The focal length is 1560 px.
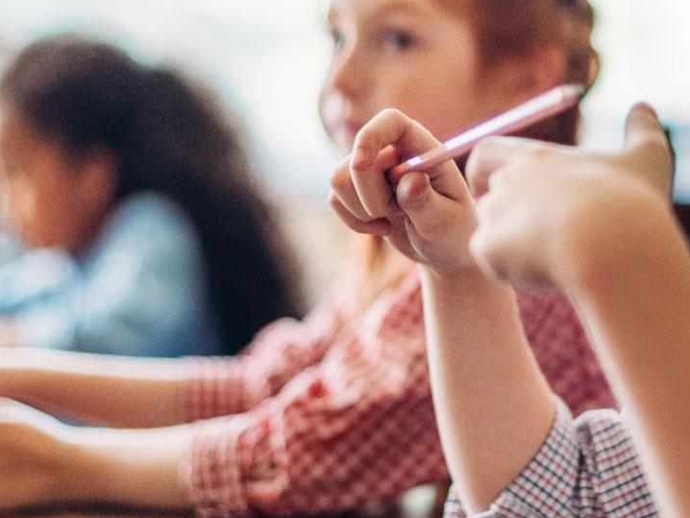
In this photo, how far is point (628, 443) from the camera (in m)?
1.04

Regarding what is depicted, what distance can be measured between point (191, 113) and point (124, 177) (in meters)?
0.15

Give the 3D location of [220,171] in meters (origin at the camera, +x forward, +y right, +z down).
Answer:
(2.46, -0.19, -0.14)

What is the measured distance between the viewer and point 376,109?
1333 mm

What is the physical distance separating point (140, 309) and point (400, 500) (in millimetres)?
991

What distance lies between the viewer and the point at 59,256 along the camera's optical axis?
2656 millimetres

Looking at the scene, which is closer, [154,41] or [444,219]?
[444,219]

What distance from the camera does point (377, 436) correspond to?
126 cm

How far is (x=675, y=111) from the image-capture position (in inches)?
175

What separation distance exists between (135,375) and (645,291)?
102 centimetres

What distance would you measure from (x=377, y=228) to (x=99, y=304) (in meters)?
1.34

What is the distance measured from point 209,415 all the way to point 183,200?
0.88 meters

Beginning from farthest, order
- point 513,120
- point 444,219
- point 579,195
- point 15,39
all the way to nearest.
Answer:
point 15,39, point 444,219, point 513,120, point 579,195

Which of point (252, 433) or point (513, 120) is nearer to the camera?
point (513, 120)

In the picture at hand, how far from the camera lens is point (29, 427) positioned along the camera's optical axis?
4.26ft

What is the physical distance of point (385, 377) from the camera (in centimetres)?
128

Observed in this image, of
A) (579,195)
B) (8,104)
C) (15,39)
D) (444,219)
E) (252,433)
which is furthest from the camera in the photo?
(15,39)

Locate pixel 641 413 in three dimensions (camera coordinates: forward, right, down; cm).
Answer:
(67, 13, 7)

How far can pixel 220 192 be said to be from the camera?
2.44m

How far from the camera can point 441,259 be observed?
3.24 ft

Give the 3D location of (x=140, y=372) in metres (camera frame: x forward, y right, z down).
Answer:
(1.62, -0.20, 0.11)

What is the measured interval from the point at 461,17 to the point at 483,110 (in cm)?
8

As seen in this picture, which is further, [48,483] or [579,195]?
[48,483]
